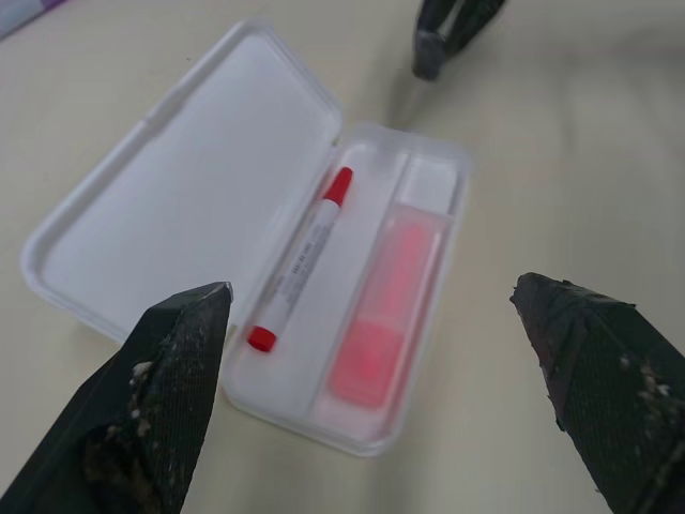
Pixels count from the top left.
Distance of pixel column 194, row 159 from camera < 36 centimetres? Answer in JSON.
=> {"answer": true}
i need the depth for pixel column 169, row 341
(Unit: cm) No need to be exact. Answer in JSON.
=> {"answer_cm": 7}
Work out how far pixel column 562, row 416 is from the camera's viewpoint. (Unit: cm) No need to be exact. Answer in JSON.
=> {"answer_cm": 8}
